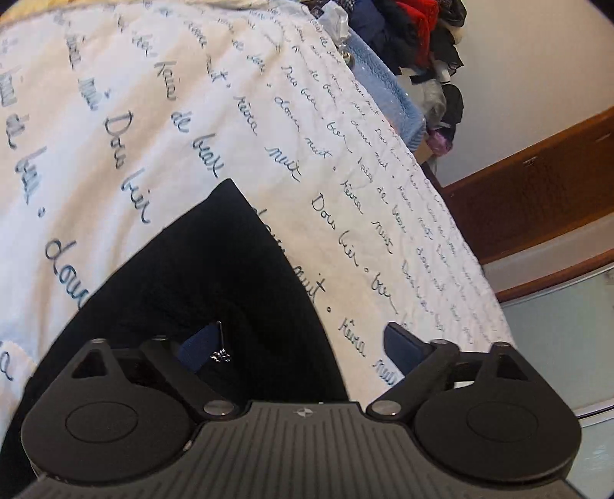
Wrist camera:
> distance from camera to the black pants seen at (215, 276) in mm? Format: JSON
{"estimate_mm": 176}
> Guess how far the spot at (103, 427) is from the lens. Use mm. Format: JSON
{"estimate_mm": 44}
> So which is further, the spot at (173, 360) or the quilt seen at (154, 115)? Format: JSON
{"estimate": "quilt seen at (154, 115)"}
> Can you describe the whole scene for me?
A black piece of clothing lies on a white cloth printed with rows of small dark blue motifs. Beyond the edge of the cloth is a pile of mixed clothes, with brown wooden trim and a pale floor or panel off to the right. Two dark gripper fingers show at the bottom of the view.
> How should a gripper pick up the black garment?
Pinch a loose fold or edge of it gently and lift slowly, without catching the cloth underneath.
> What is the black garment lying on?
A white cloth with dark blue print
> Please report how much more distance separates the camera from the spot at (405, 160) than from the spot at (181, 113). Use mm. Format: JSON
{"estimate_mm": 296}
